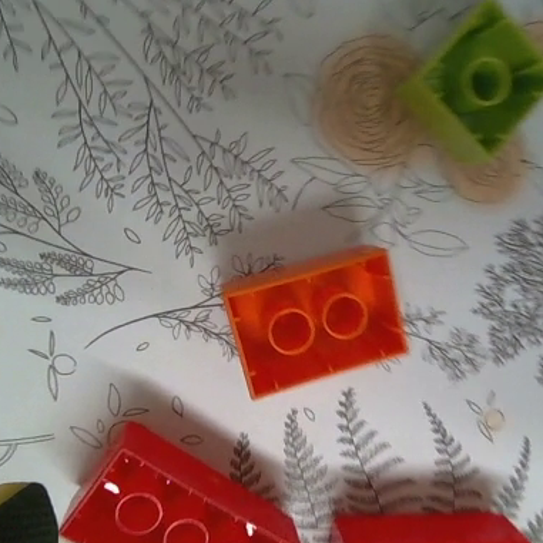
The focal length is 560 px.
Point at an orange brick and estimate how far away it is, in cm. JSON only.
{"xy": [319, 319], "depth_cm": 16.0}
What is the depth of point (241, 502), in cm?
16.9
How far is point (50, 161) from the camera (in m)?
0.16
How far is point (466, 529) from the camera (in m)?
0.19
